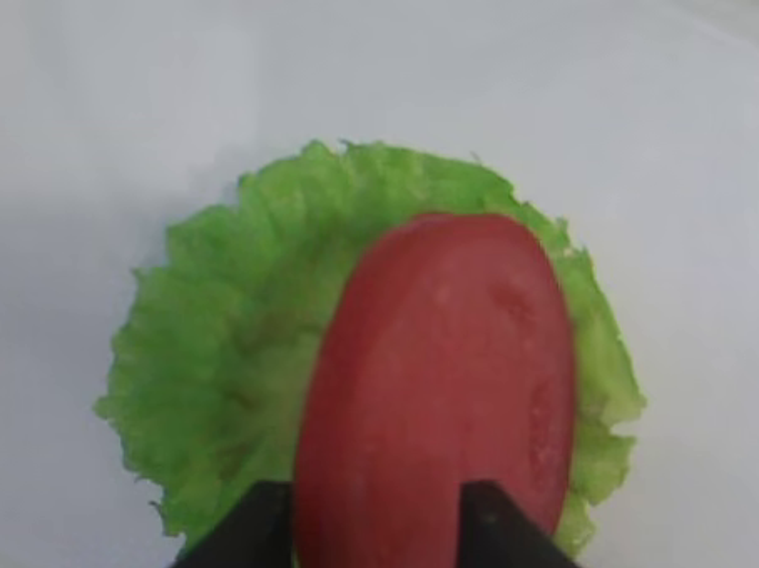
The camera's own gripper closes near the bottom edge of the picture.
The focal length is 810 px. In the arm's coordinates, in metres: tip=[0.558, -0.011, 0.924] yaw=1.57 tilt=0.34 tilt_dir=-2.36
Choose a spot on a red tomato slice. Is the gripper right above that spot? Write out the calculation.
Red tomato slice: at (440, 433)
Where the gripper would land: (374, 542)
Gap right in the image: about 0.010 m
Gap up in the image: about 0.017 m
Image right, in the arm's axes = (cos(yaw), sin(yaw)) = (cos(1.57), sin(1.57)) = (0.001, 1.000)
Image up, in the arm's axes = (-sin(yaw), cos(yaw)) = (-1.000, 0.001)
Move = gap right * image right + gap up * image up = 0.010 * (0.001, 1.000) + 0.017 * (-1.000, 0.001) = (-0.017, 0.010) m
New position = tip + move = (0.558, -0.011) + (-0.017, 0.010) = (0.541, -0.001) m
Length of the move = sqrt((-0.017)^2 + 0.010^2) = 0.01972 m
Lined up (within 0.02 m)? 0.01972 < 0.02, so yes
